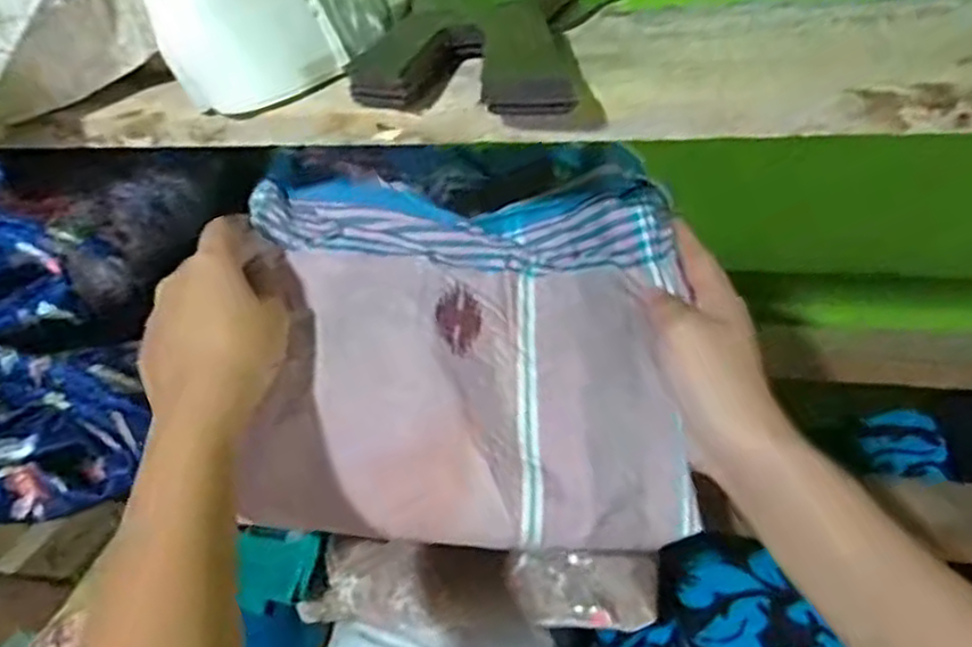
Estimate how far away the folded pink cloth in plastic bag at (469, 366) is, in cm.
39.4
